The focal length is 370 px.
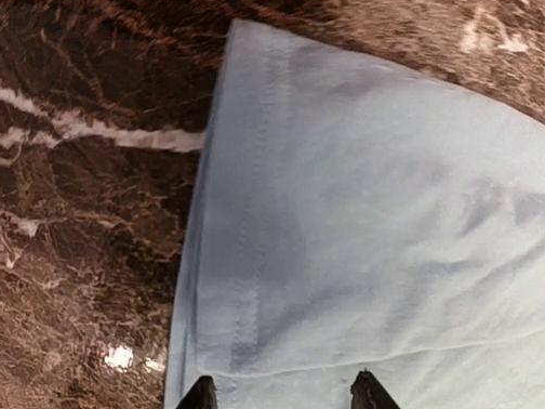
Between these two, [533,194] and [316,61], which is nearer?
[316,61]

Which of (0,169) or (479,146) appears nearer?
(0,169)

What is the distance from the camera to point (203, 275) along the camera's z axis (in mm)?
122

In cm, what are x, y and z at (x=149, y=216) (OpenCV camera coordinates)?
(-4.2, 0.4, 12.2)

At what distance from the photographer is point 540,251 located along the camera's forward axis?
0.468 ft

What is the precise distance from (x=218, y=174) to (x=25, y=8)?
0.10m

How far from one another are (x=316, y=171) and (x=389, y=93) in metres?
0.04

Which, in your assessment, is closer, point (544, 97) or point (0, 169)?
point (0, 169)

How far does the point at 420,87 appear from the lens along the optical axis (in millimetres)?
126

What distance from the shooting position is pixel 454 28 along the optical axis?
5.14 inches

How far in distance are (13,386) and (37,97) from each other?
121 mm

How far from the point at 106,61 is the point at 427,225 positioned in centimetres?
13.1

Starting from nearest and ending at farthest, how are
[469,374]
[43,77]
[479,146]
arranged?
[43,77] → [479,146] → [469,374]

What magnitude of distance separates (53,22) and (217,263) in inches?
4.15

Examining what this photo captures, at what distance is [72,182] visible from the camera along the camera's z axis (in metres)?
0.12

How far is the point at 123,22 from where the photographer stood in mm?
111

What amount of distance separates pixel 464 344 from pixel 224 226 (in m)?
0.12

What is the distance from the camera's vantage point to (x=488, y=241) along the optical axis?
0.14 meters

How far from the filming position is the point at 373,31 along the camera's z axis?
0.13 m

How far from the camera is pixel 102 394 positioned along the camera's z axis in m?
0.13

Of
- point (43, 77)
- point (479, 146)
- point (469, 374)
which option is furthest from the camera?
point (469, 374)

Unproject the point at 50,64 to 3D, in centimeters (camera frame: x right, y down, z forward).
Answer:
(-7.9, -4.9, 10.8)

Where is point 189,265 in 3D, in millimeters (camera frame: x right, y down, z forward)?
(-28, 21, 124)
